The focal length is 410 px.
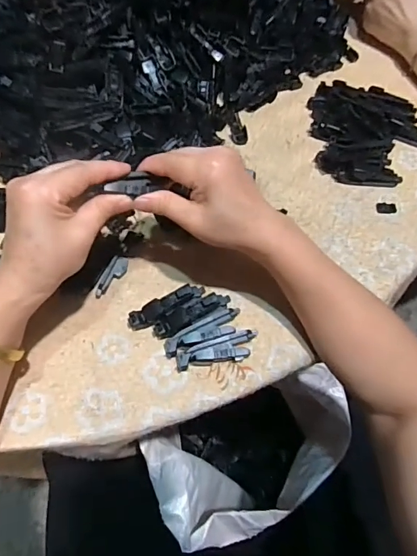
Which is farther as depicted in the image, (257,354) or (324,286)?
(257,354)

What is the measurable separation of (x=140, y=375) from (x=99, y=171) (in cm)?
17.8

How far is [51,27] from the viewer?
43.4cm

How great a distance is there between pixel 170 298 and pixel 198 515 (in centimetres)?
31.0

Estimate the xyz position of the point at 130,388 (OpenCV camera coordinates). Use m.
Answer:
(-0.068, 0.096, 0.362)

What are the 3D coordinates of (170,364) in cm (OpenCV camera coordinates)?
(-3.4, 7.8, 37.4)

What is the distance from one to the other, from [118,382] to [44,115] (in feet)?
0.91

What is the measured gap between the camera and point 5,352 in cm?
31.1

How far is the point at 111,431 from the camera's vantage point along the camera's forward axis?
34.8 cm

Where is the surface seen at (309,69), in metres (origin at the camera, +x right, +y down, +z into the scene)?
(0.129, -0.265, 0.525)

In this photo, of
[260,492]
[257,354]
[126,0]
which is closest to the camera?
[257,354]

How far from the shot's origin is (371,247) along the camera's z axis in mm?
430

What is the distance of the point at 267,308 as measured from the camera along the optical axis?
0.40 m

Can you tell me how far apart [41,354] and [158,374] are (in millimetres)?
108

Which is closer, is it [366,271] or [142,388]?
[142,388]

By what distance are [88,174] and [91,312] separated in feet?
0.48

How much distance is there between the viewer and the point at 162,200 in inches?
13.09

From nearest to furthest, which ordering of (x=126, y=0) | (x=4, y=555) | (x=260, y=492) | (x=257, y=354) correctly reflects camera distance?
(x=257, y=354)
(x=126, y=0)
(x=260, y=492)
(x=4, y=555)

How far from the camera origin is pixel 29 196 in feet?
0.92

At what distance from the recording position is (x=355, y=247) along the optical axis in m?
0.43

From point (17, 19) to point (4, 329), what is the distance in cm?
38.3

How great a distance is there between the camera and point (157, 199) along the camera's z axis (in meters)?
0.33
